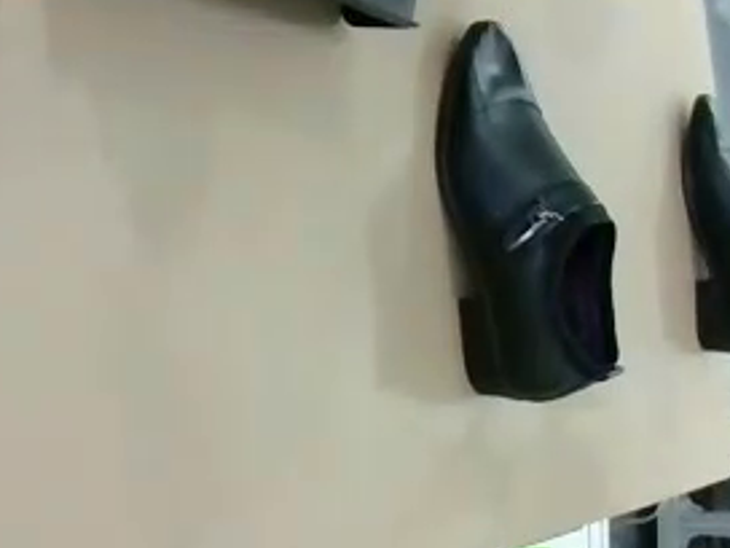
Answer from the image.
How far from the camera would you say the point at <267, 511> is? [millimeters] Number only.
538
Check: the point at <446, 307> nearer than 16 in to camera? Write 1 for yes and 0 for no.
0
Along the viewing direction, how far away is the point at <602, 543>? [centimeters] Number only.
108.9
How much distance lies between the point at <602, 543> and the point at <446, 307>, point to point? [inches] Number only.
21.7
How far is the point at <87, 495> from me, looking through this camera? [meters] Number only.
0.452
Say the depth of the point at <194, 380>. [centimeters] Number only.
50.9
